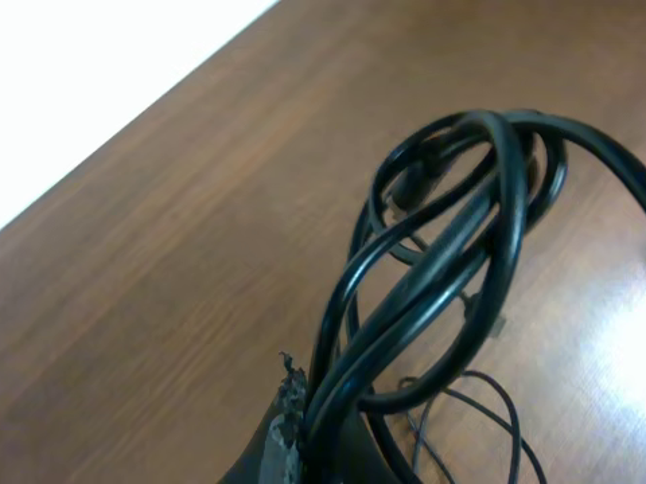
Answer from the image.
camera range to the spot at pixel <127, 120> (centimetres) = 46.6
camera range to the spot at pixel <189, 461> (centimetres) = 33.3
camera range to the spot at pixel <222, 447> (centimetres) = 33.7
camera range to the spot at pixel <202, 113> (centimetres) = 46.7
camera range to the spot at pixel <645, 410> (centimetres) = 33.2
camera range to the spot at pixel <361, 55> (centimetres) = 48.9
